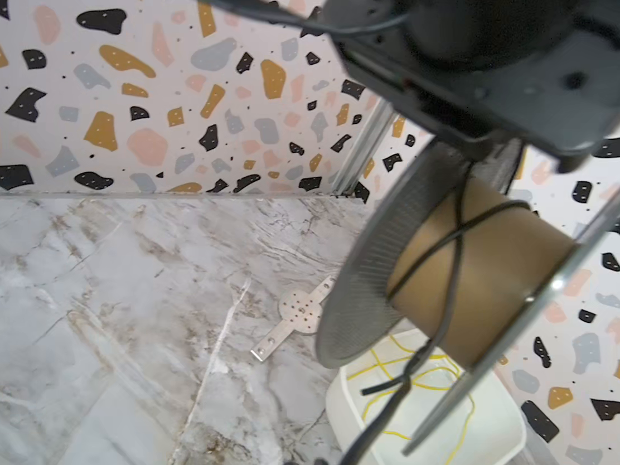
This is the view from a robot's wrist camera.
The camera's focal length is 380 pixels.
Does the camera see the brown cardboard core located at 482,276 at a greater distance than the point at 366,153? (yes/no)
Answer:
no
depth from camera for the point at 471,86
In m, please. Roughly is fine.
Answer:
The depth is 0.11 meters.
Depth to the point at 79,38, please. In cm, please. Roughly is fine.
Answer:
Approximately 43 centimeters.
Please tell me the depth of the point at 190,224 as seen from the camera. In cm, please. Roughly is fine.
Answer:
I'd estimate 52 centimeters.
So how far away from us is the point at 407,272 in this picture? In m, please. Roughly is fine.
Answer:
Roughly 0.20 meters.
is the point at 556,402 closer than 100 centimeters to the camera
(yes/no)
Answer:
yes
